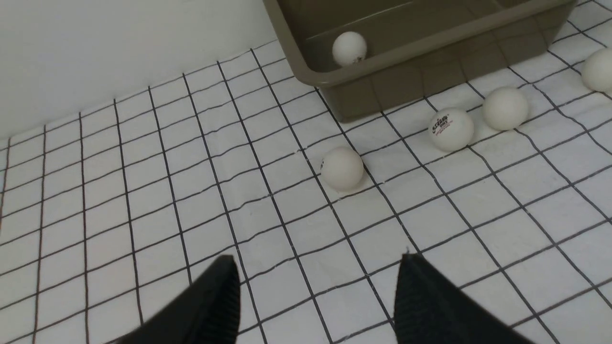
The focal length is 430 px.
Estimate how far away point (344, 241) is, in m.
0.378
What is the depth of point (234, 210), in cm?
42.0
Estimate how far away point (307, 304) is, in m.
0.349
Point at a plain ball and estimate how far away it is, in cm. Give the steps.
Pixel: (343, 164)
Edges: (322, 159), (361, 178)
Apparent span = sqrt((361 - 322)^2 + (178 - 159)^2) = 43 px
True span: about 4.0 cm
Distance = focal length * true span / apparent span = 430 * 4.0 / 43 = 40.0 cm
